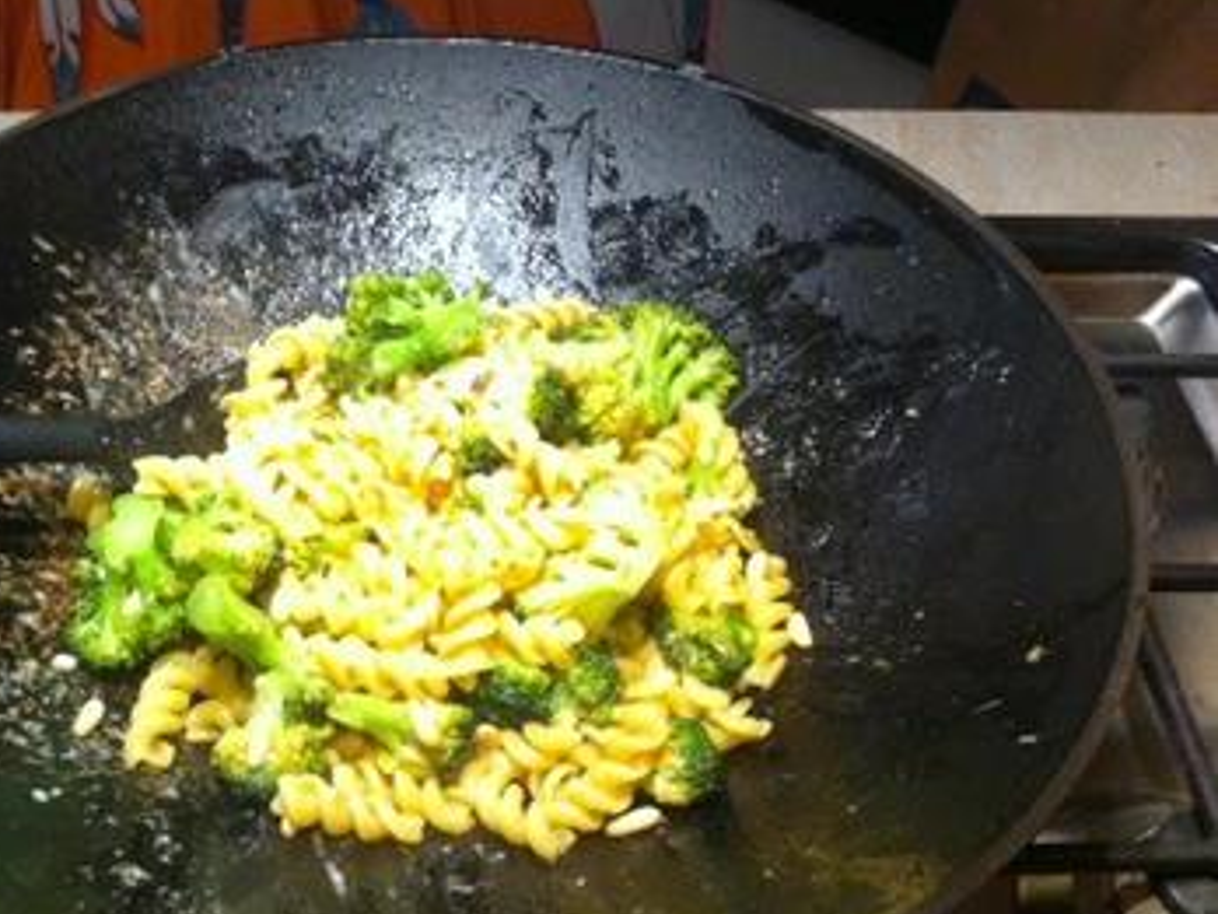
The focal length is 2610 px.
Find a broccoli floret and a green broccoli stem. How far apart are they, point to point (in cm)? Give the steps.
Broccoli floret: at (642, 372), depth ~ 76.6 cm
Green broccoli stem: at (236, 625), depth ~ 70.9 cm
Difference in the image plane ~ 13.7 cm
Depth difference = 76.6 - 70.9 = 5.7 cm
Total distance = sqrt(difference in the image plane**2 + depth difference**2) = sqrt(13.7**2 + 5.7**2) = 14.8 cm
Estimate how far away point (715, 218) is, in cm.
79.6
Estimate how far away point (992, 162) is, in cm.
90.3
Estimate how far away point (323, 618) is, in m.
0.727
